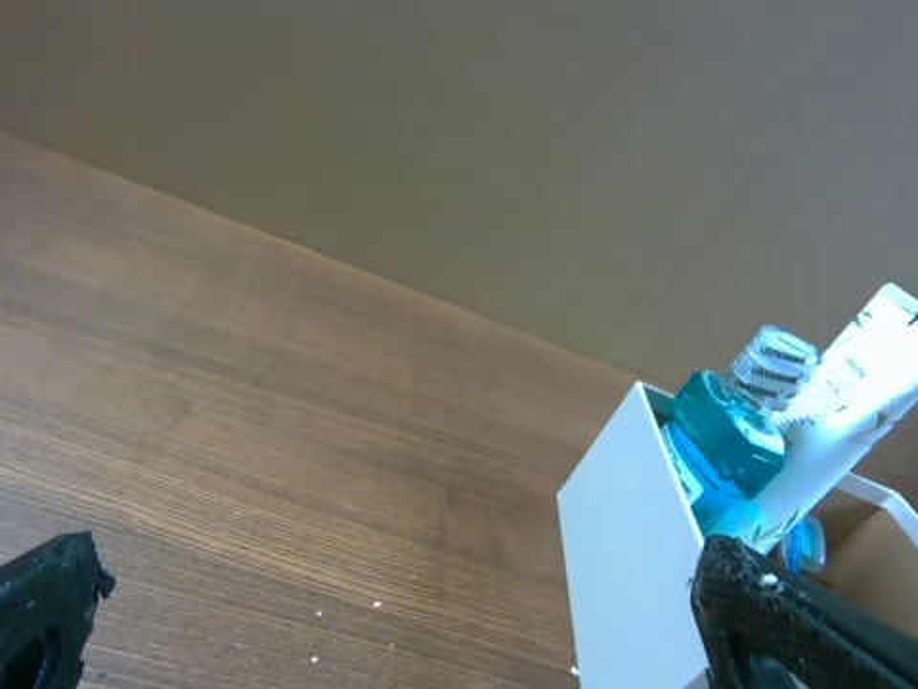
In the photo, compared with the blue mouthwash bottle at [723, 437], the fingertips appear lower.
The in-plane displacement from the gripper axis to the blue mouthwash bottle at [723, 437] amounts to 16.4cm right and 10.5cm down.
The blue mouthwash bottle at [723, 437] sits 27.1cm from the gripper's fingertips.
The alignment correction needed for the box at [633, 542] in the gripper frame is 11.8cm right and 15.3cm down.
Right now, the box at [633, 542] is 25.4cm from the gripper tips.
